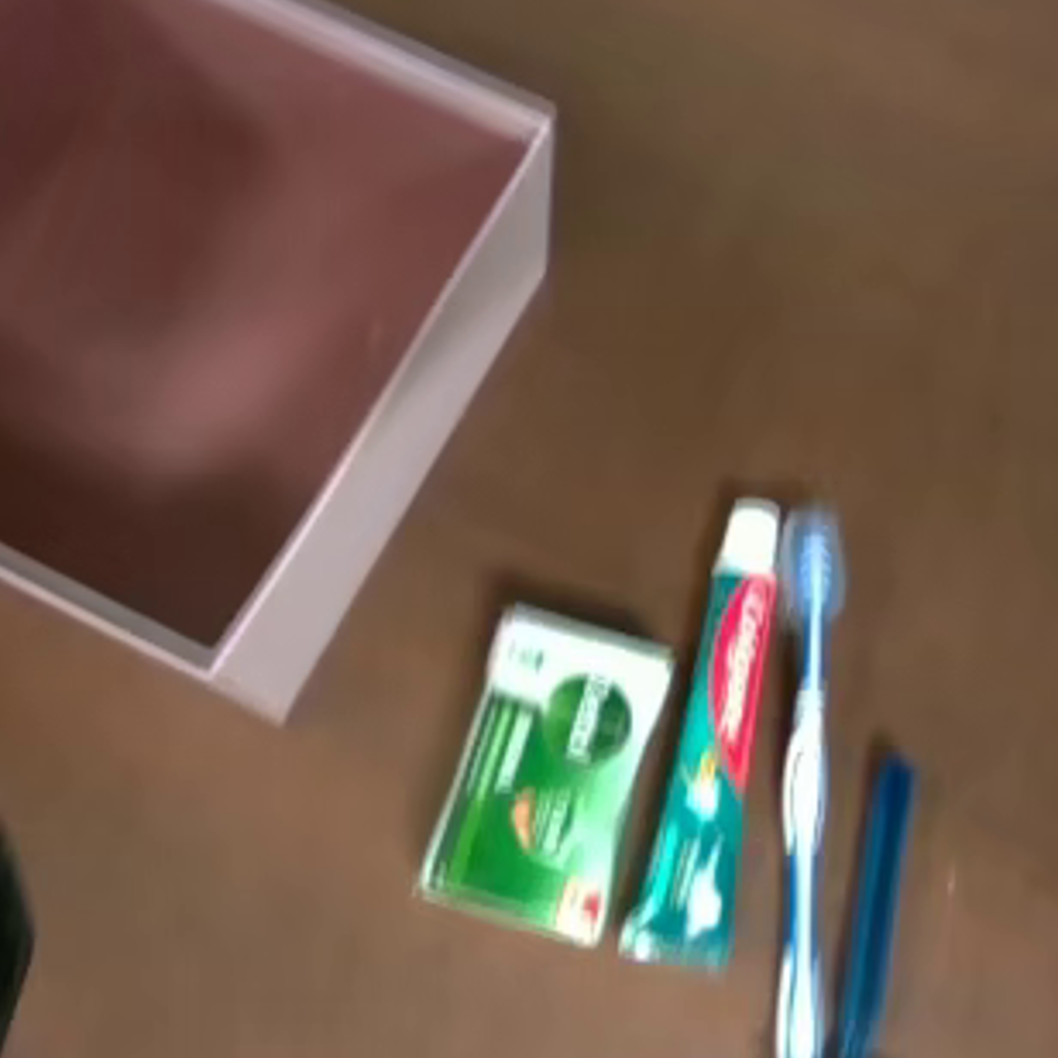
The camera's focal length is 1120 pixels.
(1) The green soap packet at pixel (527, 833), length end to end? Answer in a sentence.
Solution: I'd put the green soap packet at pixel (527, 833) at 90 mm.
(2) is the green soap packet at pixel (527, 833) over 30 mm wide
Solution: yes
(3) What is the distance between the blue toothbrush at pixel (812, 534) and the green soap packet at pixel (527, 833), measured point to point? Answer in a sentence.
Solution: It's about 135 mm.
